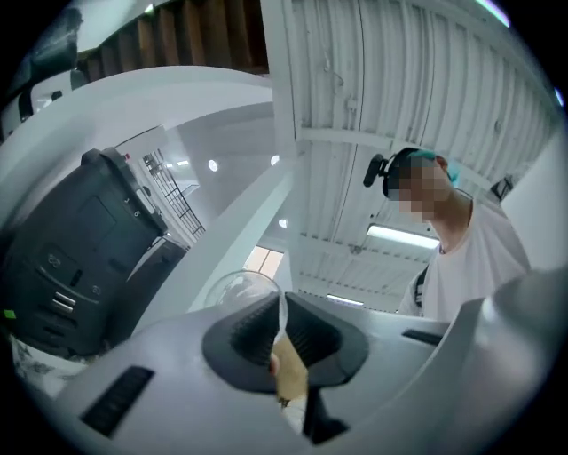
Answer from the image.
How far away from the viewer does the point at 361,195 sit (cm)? Roughly 161.0 centimetres.
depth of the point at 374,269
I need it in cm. Roughly 253.0 centimetres.
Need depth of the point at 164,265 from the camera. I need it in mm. Roughly 712 millimetres.
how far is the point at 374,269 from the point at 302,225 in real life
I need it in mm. Roughly 1932 millimetres.
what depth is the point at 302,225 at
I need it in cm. Roughly 244.7 centimetres.
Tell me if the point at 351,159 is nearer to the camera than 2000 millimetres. Yes.
